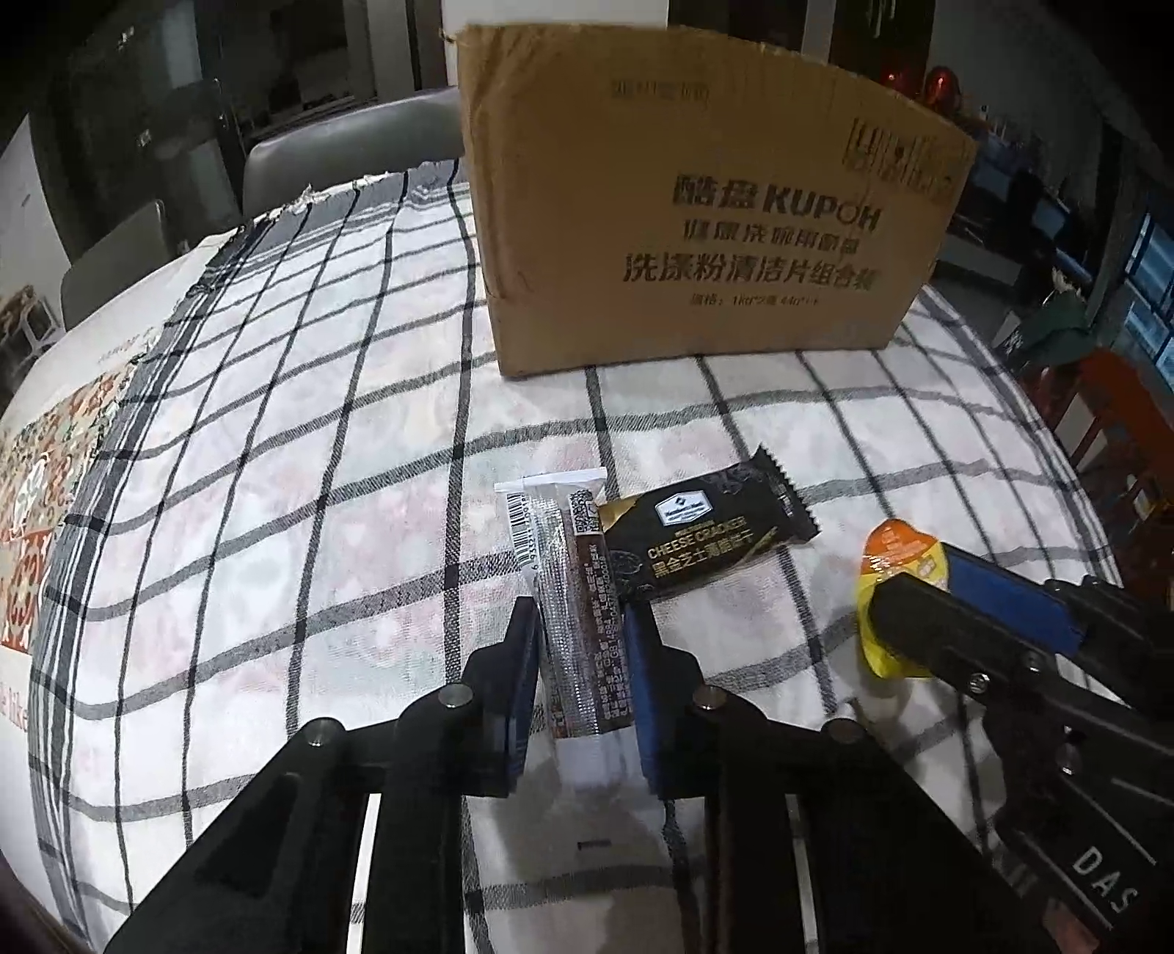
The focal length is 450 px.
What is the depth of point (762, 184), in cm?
12.8
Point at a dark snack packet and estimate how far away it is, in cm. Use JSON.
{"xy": [674, 534], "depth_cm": 14.5}
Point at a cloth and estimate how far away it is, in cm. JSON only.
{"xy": [283, 544], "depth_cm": 15.2}
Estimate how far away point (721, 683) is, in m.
0.13
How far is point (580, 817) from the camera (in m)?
0.11
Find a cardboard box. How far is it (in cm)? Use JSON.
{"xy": [674, 190], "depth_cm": 12.8}
